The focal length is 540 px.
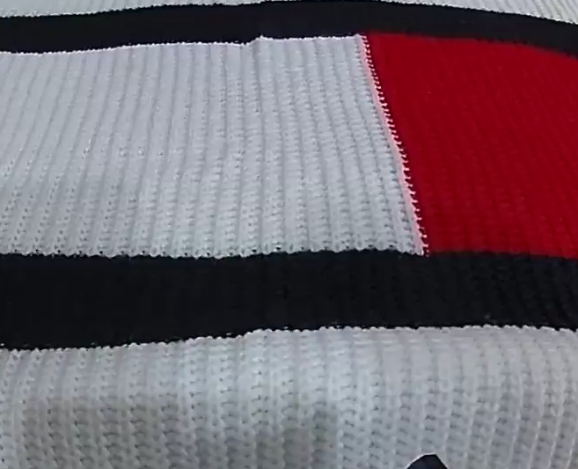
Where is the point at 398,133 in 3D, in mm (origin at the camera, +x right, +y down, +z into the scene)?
(51, -47, 245)

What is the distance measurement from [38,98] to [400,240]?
0.612ft

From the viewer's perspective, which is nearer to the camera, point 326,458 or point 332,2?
point 326,458

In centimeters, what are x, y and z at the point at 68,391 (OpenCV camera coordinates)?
(-6.6, 4.7, 14.9)

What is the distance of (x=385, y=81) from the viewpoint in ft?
0.88

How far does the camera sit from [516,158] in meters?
0.24

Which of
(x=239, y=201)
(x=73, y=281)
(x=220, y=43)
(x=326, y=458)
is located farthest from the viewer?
(x=220, y=43)

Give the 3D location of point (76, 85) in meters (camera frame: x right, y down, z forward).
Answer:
(-0.105, -0.079, 0.254)

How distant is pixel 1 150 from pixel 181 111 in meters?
0.09

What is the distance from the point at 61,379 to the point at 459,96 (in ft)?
0.76

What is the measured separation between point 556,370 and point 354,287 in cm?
7.8

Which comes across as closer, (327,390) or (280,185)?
(327,390)

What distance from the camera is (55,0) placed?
301mm

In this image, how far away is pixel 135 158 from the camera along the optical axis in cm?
22.4

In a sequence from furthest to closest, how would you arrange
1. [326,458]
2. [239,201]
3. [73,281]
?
[239,201] → [73,281] → [326,458]

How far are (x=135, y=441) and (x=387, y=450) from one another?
0.07 m

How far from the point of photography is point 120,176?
0.713ft

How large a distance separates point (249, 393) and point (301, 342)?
0.080 feet

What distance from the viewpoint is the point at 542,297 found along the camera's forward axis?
0.19 m

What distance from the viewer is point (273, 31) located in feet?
0.96

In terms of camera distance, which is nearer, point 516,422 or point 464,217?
point 516,422

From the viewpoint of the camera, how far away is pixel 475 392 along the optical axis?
0.511 feet

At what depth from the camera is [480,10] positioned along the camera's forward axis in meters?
0.33
